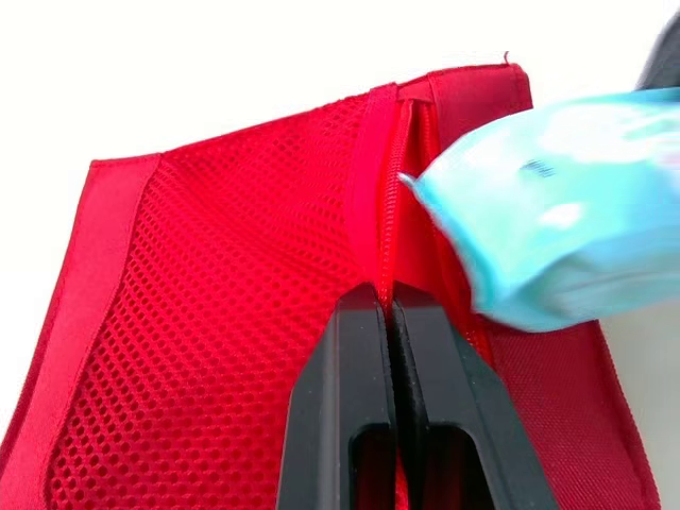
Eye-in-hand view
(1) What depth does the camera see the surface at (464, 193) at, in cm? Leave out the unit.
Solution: 9.2
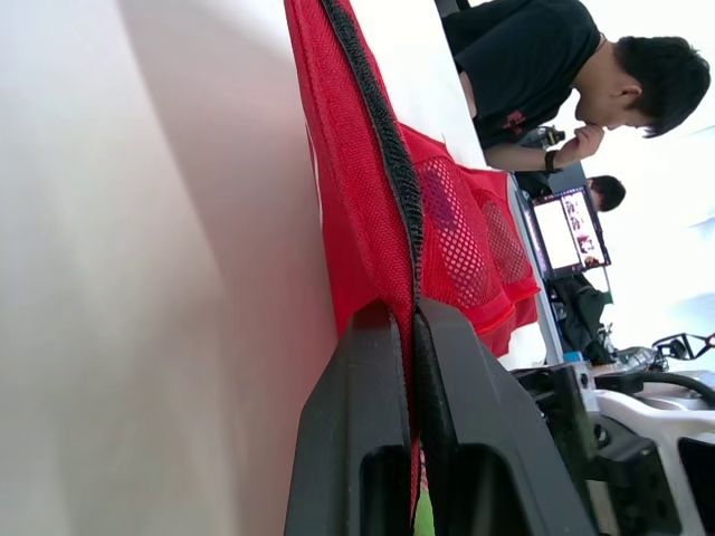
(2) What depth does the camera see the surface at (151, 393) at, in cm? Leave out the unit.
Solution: 10.1
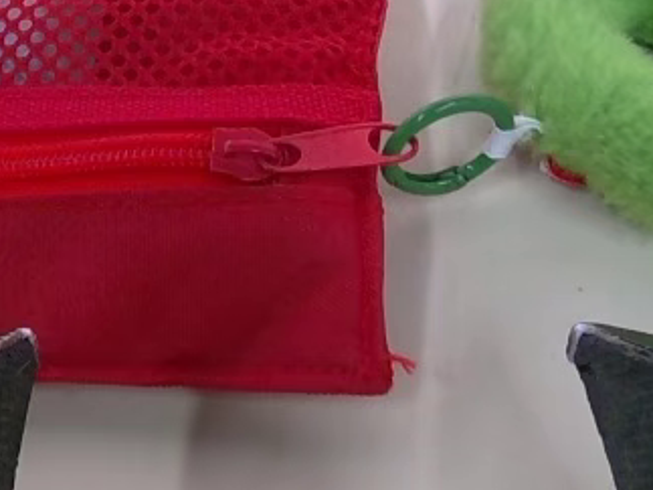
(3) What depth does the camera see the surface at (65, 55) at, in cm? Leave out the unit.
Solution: 14.6
